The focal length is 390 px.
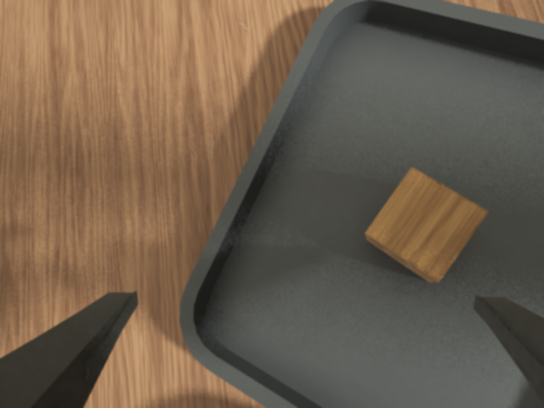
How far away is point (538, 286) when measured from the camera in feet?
0.470

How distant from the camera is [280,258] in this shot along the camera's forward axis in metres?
0.170

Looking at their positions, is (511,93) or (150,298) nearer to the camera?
(511,93)

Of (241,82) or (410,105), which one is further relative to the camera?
(241,82)

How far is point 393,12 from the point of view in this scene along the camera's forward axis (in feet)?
0.554

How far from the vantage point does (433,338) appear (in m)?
0.149

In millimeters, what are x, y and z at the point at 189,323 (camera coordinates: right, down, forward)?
(-34, 49, 161)

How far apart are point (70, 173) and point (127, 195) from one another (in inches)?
1.54

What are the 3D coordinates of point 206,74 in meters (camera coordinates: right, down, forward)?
(-0.034, -0.067, 0.202)

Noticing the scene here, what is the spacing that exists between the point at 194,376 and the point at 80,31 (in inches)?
8.03

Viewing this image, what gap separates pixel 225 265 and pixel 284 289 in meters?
0.029

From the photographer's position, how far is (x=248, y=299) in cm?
17.1

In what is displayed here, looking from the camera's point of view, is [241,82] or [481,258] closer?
[481,258]

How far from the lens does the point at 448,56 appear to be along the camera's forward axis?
168 millimetres

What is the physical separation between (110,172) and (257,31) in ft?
0.348

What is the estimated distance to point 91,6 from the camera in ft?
0.762

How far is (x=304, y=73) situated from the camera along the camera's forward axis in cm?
16.9
